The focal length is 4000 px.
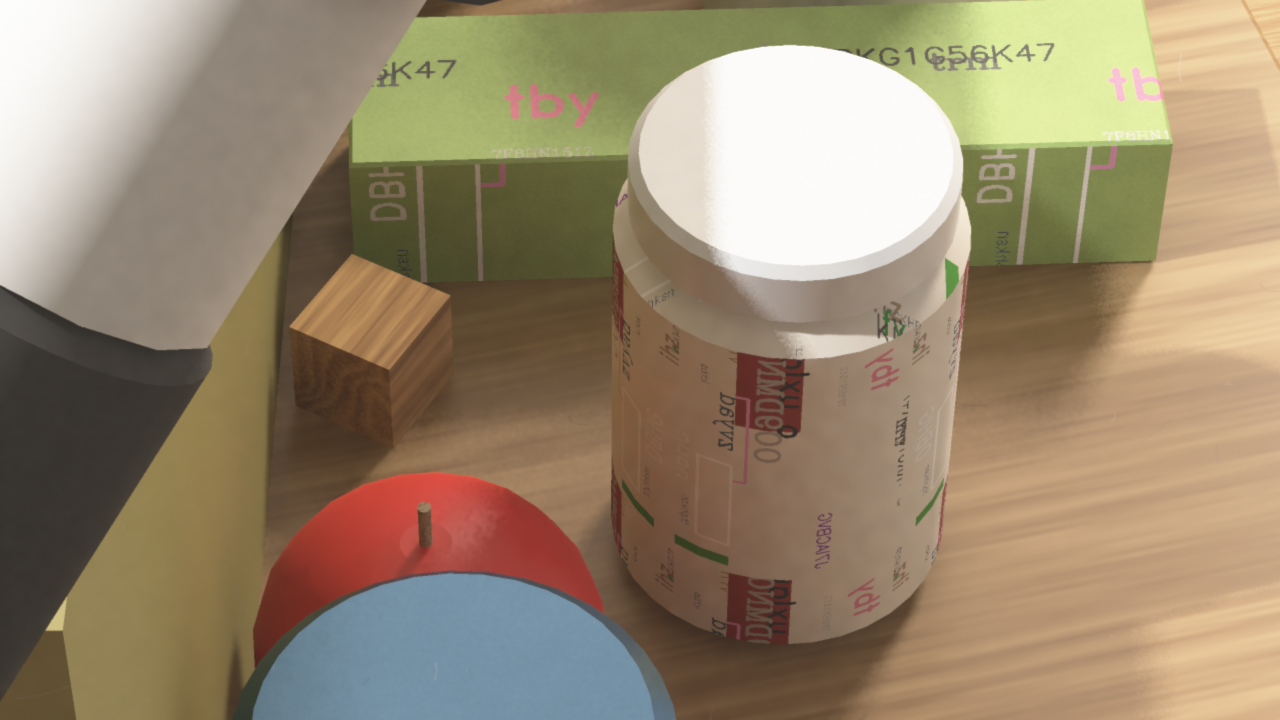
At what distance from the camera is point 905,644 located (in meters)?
0.807

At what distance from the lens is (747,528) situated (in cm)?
77.4

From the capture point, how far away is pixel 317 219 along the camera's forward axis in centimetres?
88.7

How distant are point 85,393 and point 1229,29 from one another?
24.15 inches

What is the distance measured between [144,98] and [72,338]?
23mm

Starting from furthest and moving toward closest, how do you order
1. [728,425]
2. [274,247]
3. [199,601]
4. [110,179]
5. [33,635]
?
[274,247]
[728,425]
[199,601]
[33,635]
[110,179]

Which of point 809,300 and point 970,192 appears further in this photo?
point 970,192

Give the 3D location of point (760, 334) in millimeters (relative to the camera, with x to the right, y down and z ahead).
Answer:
(22, -5, 738)

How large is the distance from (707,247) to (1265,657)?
15.8 centimetres

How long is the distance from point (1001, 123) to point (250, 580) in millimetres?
192

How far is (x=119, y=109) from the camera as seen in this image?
343 mm

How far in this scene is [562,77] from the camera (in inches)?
34.04

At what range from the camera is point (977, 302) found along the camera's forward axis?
872mm

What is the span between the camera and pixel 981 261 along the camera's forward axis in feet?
2.878

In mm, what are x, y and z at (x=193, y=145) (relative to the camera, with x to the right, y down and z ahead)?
(-39, -19, 346)

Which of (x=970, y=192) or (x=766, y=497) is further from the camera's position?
(x=970, y=192)

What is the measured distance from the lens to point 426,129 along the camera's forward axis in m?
0.853

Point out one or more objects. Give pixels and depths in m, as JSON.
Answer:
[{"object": "box", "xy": [567, 94], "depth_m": 0.861}]
